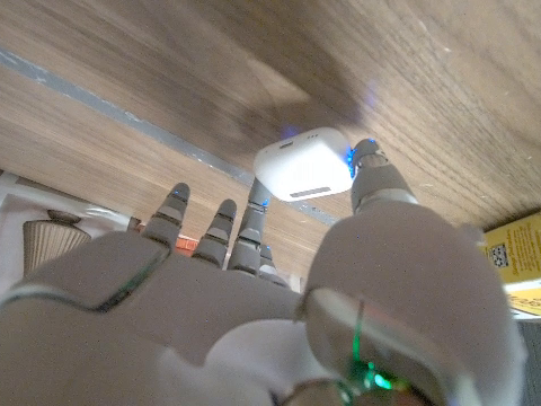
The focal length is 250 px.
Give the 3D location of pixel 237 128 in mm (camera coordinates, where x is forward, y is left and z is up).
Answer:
(177, 23, 48)

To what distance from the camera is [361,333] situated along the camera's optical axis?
0.161ft

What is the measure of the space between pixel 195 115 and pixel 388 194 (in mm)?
135

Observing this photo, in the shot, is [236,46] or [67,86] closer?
[236,46]

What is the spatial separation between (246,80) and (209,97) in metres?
0.030

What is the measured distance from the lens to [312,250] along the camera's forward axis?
1.241 ft

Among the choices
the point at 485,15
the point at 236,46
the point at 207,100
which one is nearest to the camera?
the point at 485,15

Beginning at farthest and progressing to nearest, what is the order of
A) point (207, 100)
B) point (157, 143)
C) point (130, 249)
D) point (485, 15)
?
point (157, 143), point (207, 100), point (485, 15), point (130, 249)

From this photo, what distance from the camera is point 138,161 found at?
0.246 meters

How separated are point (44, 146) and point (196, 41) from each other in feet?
0.778

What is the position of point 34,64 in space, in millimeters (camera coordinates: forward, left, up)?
(163, 153, 82)

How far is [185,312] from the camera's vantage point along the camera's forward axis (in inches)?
2.35

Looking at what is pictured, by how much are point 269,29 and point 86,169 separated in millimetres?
274

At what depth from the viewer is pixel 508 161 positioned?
0.507 ft

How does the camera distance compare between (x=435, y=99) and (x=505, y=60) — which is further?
(x=435, y=99)

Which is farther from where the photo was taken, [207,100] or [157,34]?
[207,100]

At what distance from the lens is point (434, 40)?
4.21 inches

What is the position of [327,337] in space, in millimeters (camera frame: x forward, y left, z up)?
(54, -12, -27)

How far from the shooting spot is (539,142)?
13.9 centimetres

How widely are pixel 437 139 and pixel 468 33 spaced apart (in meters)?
0.059

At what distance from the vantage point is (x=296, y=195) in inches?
6.13

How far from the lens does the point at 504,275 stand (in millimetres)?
199

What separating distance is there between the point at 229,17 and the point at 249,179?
13.2cm
